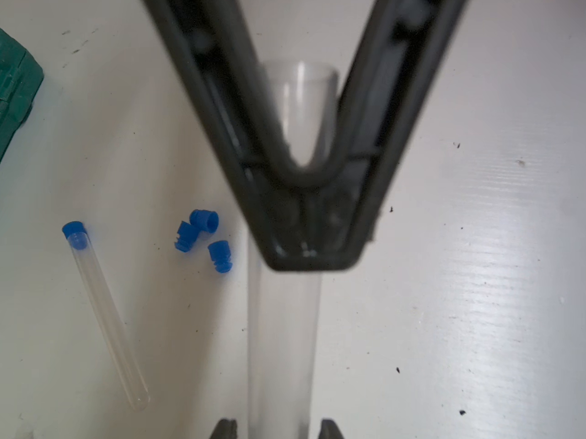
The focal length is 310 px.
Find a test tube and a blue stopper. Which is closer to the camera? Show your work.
Test tube: at (74, 231), depth ≈ 26.6 cm
Blue stopper: at (221, 254), depth ≈ 22.9 cm
Depths: 22.9 < 26.6
Closer: blue stopper
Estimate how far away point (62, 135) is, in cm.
31.4
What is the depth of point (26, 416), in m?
0.24
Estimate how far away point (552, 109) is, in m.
0.22
